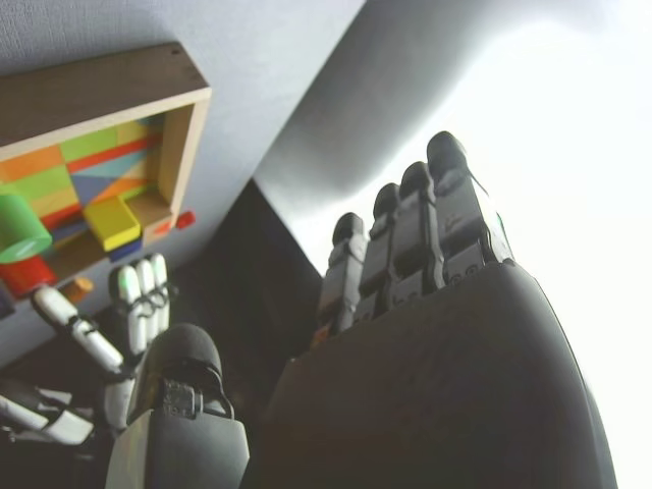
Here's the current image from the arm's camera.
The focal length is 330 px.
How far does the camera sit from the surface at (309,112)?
446 mm.
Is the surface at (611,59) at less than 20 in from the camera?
Yes.
